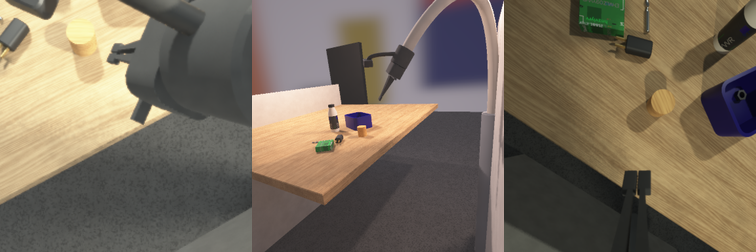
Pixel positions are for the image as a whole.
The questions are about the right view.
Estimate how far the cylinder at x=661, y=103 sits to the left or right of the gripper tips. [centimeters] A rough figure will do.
Something like 3 cm right.
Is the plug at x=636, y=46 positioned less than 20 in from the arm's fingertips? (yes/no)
yes
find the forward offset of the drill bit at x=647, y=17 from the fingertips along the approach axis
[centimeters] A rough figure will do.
26 cm or so.
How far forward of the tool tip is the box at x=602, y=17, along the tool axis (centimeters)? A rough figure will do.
22 cm more.
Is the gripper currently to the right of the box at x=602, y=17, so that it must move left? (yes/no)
yes
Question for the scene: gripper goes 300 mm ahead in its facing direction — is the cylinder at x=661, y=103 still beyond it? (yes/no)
no
